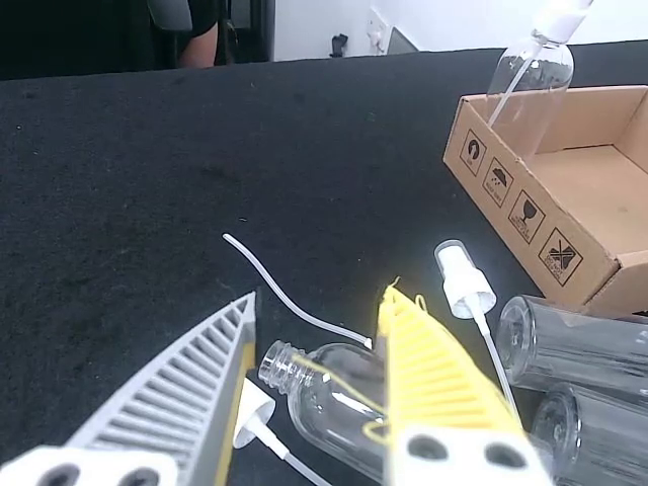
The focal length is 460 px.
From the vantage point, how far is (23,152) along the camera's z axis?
33.4cm

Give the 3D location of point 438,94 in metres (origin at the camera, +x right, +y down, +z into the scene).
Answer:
(0.120, -0.133, 0.434)

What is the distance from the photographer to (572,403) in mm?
188

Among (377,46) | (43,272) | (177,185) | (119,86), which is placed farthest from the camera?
(377,46)

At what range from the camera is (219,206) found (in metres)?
0.307

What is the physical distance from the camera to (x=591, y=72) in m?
0.492

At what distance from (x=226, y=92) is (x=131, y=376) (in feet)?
0.894

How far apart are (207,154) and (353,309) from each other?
17.1 cm

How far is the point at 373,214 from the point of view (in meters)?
0.312

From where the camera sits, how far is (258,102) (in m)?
0.401

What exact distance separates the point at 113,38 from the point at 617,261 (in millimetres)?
690

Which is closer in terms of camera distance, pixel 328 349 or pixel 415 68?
pixel 328 349

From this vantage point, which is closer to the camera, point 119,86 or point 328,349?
point 328,349

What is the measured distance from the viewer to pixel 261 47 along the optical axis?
6.303ft

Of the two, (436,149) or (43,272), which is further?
(436,149)

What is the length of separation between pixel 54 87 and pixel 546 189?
0.392 meters

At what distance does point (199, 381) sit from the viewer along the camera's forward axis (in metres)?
0.083

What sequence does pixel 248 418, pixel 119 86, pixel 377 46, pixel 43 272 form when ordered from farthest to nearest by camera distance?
pixel 377 46, pixel 119 86, pixel 43 272, pixel 248 418

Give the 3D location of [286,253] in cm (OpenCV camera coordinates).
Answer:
(-1.6, 1.1, 28.0)

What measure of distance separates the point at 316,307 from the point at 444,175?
0.526 feet

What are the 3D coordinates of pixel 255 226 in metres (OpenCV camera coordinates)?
(-0.036, -0.006, 0.295)

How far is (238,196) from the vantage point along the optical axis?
31.4 cm

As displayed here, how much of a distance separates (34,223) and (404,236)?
232 millimetres
